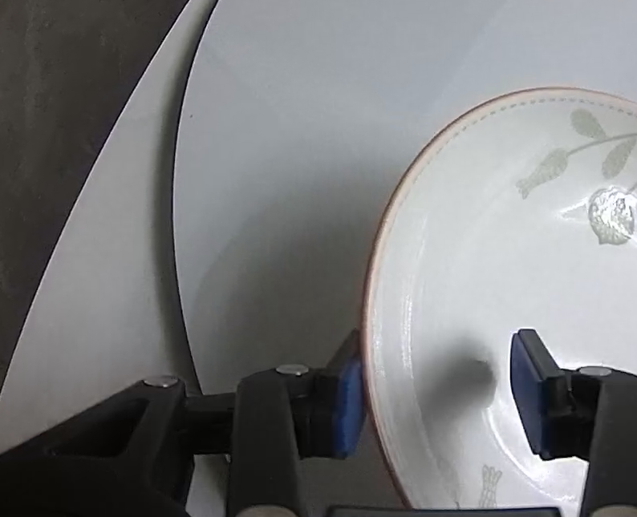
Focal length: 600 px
The z-distance from the camera to the surface at (606, 81) is 366 millimeters.
The distance between the camera and the surface at (322, 268) comes out to 264 millimeters.
The camera is separated from the surface at (77, 448) by 87 millimeters.
The camera is separated from the surface at (89, 247) by 261 millimeters.
